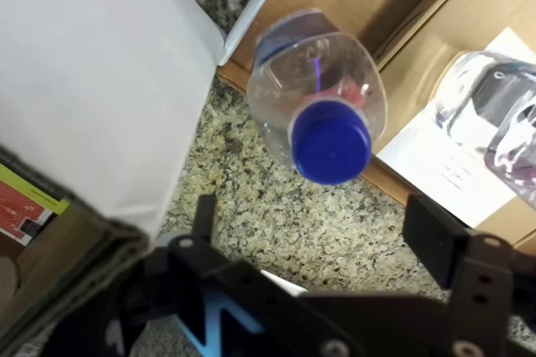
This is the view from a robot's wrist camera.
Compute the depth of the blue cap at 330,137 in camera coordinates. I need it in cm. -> 13.6 centimetres
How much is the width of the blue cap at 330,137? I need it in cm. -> 2.8 centimetres
